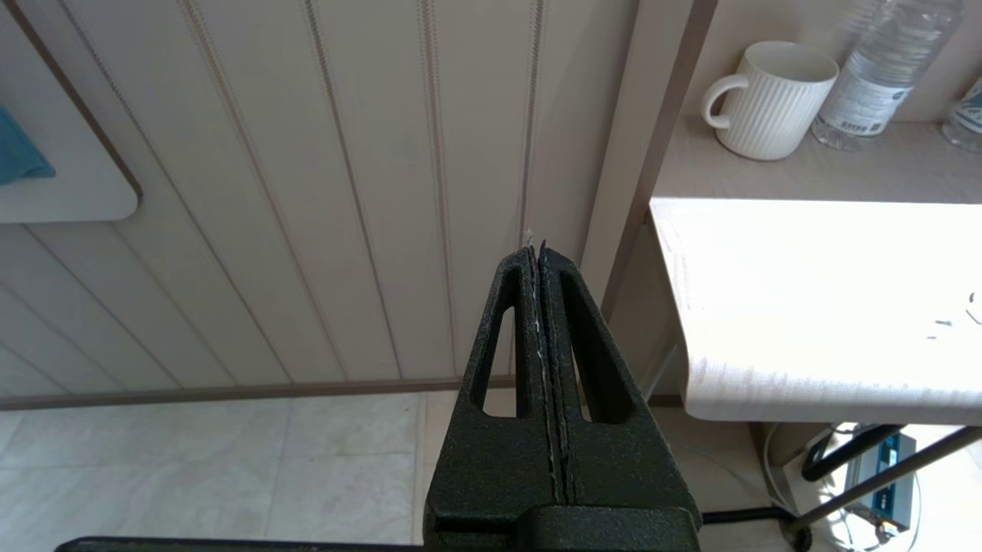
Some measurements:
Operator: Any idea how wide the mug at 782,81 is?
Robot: About 9.6 cm.
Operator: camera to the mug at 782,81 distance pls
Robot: Around 48.2 cm.
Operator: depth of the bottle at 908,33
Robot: Around 47.0 cm.
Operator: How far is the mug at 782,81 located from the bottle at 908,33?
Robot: They're about 12.2 cm apart.
